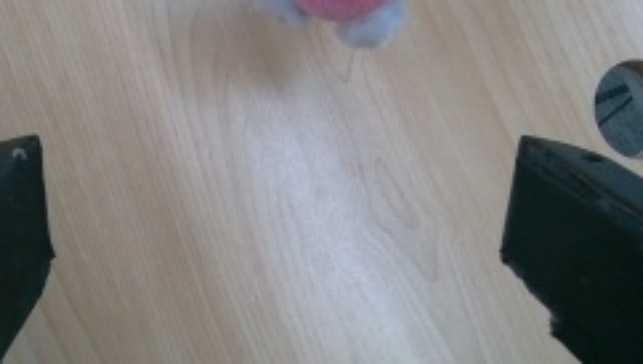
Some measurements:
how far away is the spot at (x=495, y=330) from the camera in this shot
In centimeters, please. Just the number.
28.8
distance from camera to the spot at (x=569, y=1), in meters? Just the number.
0.299
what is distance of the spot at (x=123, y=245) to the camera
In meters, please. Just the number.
0.240
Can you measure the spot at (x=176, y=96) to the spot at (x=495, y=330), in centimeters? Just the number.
18.1
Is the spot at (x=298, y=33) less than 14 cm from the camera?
No.
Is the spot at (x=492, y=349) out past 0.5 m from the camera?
No.
